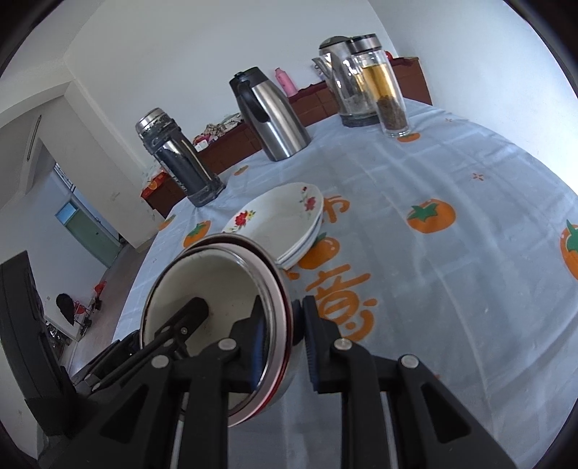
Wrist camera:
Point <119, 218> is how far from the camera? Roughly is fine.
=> 318 cm
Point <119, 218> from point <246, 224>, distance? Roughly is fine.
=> 408 cm
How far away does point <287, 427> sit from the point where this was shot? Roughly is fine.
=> 15 cm
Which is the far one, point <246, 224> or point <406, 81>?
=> point <406, 81>
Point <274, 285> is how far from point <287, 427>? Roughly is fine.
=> 14 cm
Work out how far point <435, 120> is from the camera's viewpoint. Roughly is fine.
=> 34 cm
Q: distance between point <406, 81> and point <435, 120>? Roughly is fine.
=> 204 cm
